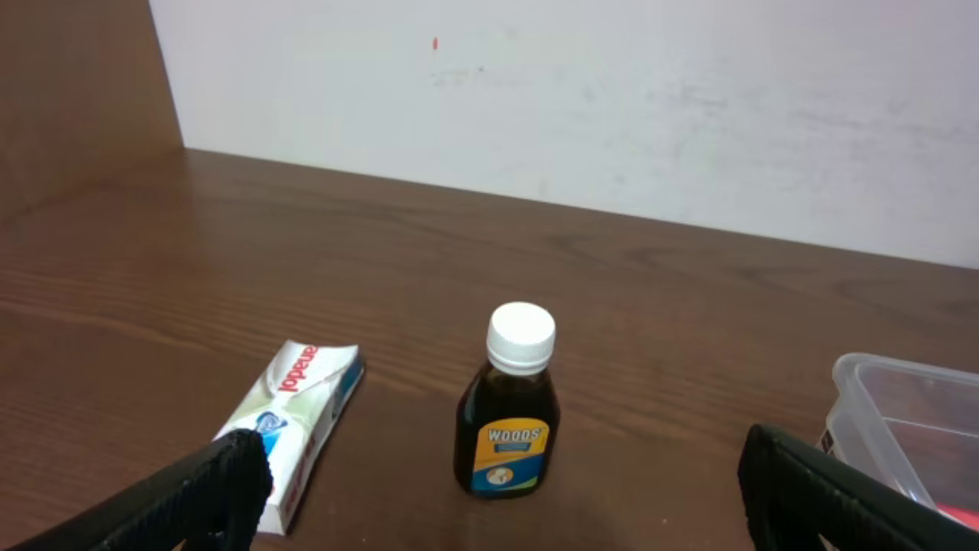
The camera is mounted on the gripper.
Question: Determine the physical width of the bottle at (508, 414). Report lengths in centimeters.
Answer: It's about 4.7 cm across.

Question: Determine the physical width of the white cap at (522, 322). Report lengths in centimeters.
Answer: Around 2.8 cm across.

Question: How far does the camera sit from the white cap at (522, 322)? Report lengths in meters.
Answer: 0.221 m from the camera.

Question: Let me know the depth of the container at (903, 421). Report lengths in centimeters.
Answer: Roughly 25.0 cm from the viewpoint.

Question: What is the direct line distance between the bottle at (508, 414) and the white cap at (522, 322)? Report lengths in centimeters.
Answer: Around 4.5 cm, point to point.

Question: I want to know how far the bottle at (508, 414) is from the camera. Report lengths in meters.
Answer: It's roughly 0.232 m from the lens.

